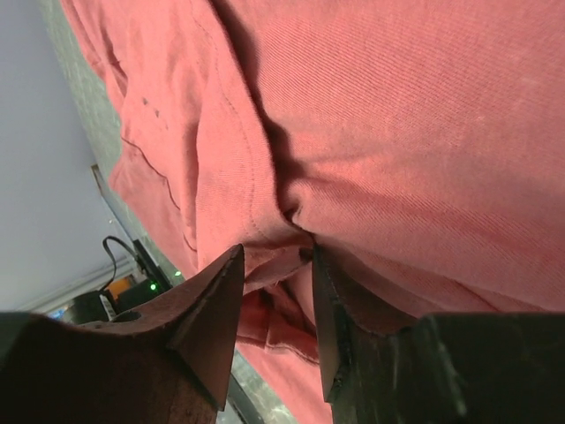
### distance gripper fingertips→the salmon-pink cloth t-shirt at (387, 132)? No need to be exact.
approx. 82 mm

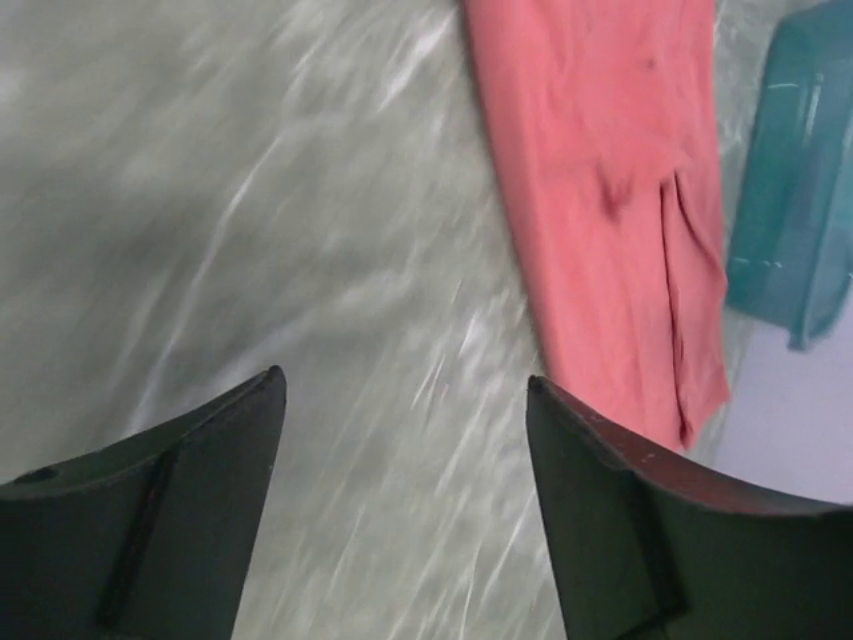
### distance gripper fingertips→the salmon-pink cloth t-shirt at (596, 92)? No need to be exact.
approx. 236 mm

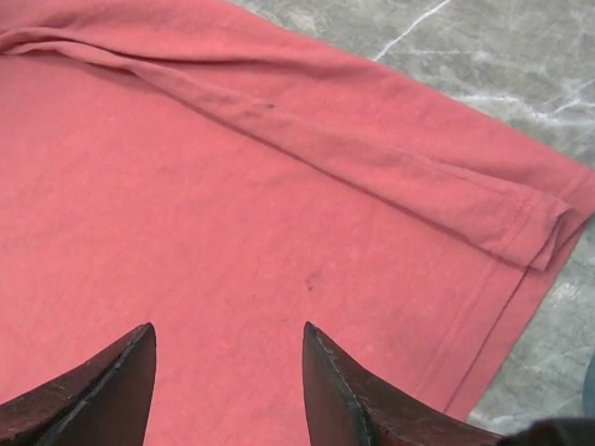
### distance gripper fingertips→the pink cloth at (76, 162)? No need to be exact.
approx. 240 mm

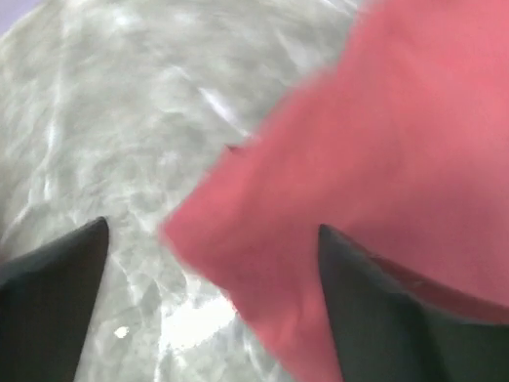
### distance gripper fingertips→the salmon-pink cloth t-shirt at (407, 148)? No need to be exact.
approx. 136 mm

